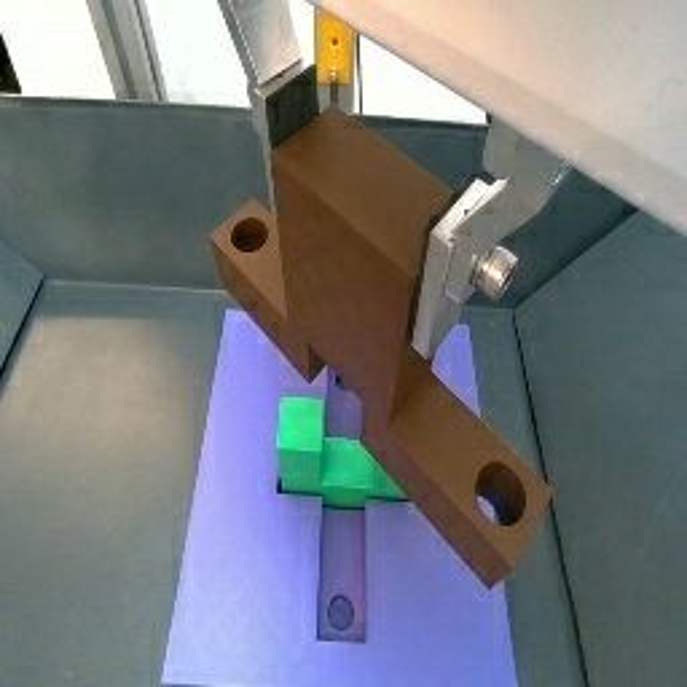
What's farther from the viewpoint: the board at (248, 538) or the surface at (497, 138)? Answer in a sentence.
For the board at (248, 538) versus the surface at (497, 138), the deeper object is the board at (248, 538).
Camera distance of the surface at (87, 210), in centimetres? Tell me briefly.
From the lens, the surface at (87, 210) is about 41.7cm away.
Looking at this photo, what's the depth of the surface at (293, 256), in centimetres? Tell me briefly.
The surface at (293, 256) sits 16.0cm from the camera.
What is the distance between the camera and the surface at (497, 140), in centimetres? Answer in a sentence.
Relative to the camera, the surface at (497, 140) sits at a depth of 9.1cm.
